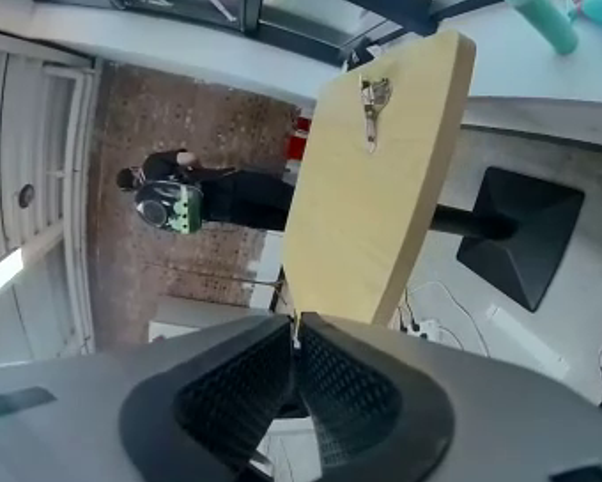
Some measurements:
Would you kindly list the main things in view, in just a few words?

Wooden table, metallic item, person, backpack, cables, gripper

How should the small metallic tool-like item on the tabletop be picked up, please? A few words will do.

Gently, gripping its narrow middle

Estimate the distance that separates the spot at [369, 77] and the table at [386, 190].

26.2 cm

What's the camera depth reading for the spot at [78, 55]?

168.9 cm

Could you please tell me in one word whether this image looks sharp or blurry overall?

Blurry

